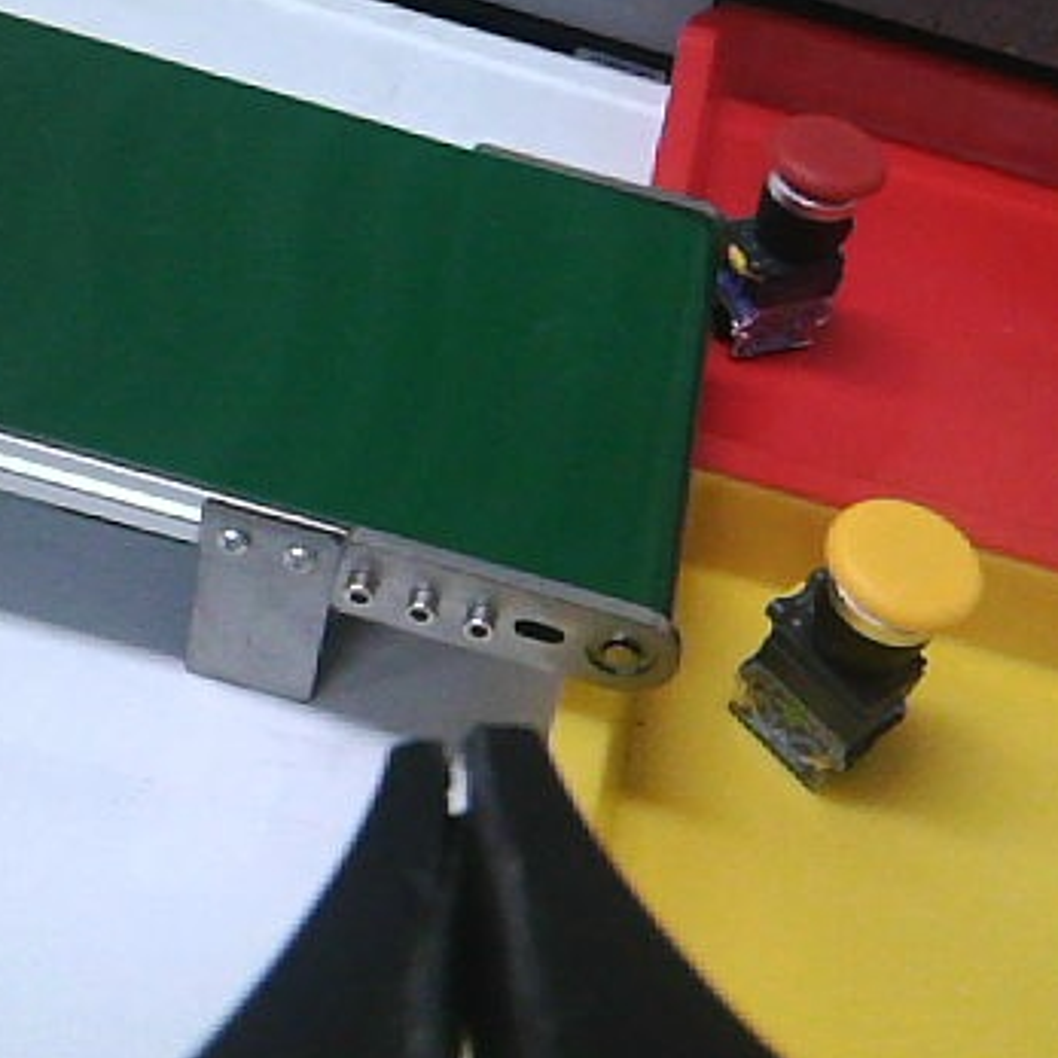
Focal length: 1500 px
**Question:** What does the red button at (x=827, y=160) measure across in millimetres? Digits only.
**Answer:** 34

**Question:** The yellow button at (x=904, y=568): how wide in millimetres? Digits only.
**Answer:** 37

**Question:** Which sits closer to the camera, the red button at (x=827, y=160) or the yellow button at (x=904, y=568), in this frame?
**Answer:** yellow button

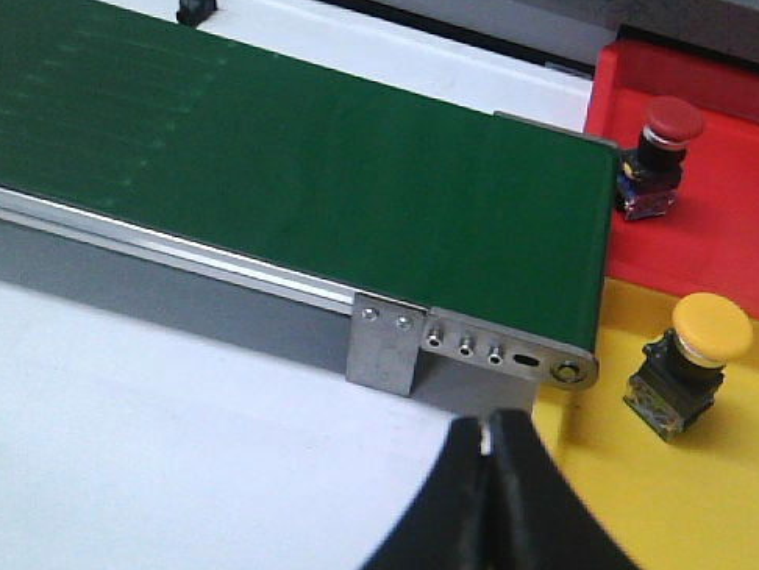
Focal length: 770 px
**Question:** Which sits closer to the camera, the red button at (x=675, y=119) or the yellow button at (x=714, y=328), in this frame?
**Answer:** yellow button

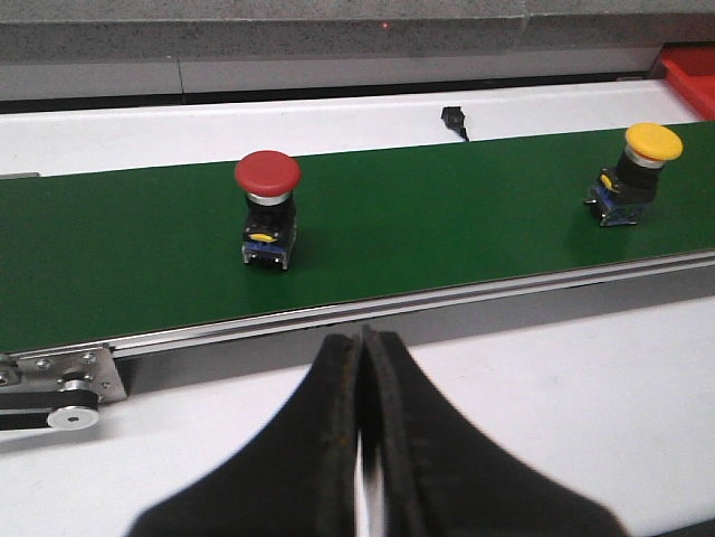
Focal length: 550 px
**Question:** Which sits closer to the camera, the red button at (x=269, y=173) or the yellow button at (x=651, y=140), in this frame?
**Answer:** red button

